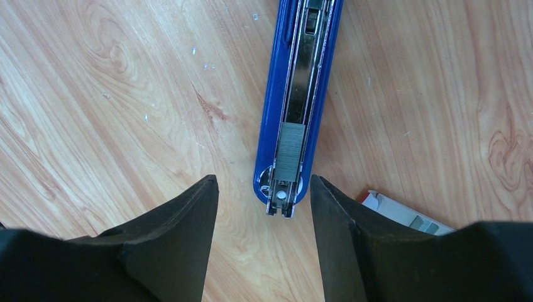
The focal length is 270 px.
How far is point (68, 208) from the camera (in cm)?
20.6
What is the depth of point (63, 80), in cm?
16.8
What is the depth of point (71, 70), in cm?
16.6
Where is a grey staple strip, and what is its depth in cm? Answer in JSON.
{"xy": [291, 134], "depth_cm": 14.4}
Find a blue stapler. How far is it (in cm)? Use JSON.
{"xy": [308, 17], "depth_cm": 12.3}
